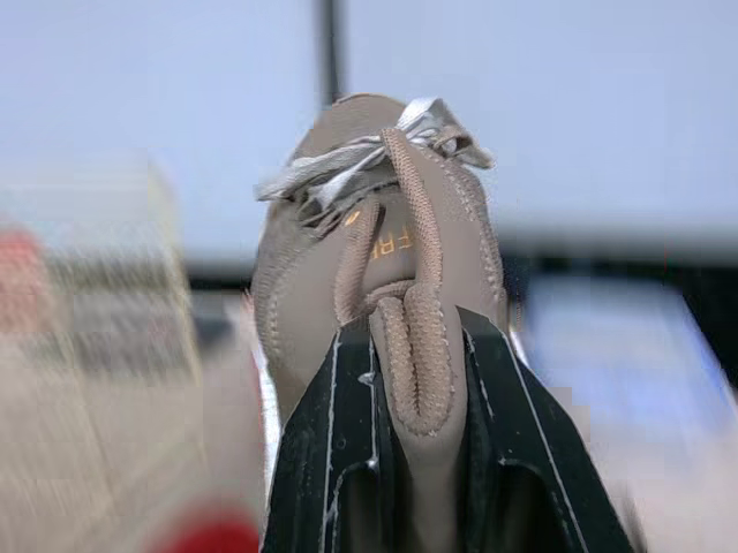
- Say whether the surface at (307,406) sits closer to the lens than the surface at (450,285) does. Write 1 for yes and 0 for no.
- 1
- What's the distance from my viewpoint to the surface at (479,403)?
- 2.5 inches
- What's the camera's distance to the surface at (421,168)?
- 4.5 inches
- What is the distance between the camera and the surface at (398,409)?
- 2.6 inches
